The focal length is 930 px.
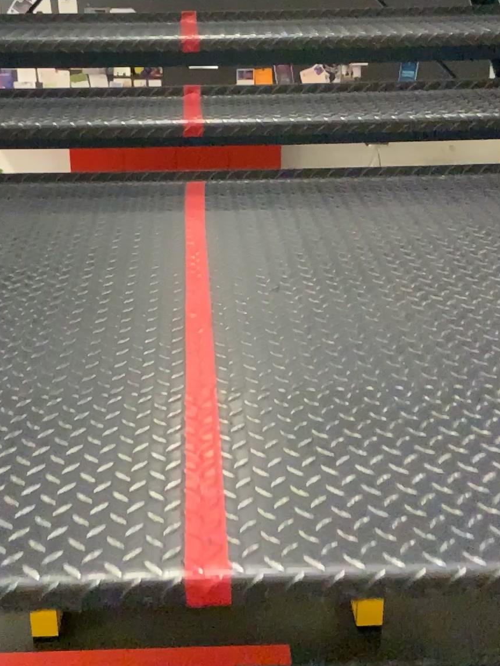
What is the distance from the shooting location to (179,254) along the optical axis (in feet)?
6.21

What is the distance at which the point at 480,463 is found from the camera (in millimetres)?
1209

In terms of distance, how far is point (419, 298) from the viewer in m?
1.68

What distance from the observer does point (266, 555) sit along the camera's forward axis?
1045 mm

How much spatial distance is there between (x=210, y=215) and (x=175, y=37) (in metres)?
0.89

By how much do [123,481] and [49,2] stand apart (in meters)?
2.07

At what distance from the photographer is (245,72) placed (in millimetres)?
2645

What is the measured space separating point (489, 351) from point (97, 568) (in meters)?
0.75

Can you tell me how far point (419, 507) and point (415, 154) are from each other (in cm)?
151

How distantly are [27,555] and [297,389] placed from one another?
1.62 ft

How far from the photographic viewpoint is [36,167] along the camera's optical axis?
2425mm

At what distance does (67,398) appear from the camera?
53.1 inches

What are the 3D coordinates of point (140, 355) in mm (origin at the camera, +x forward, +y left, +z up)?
(1479, 174, -35)

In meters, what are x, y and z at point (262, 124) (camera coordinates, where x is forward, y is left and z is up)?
(2.47, -0.04, 0.56)

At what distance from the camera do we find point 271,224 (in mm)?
2059

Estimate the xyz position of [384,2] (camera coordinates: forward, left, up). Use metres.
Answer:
(2.86, -0.42, 1.04)

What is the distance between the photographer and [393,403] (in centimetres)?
134
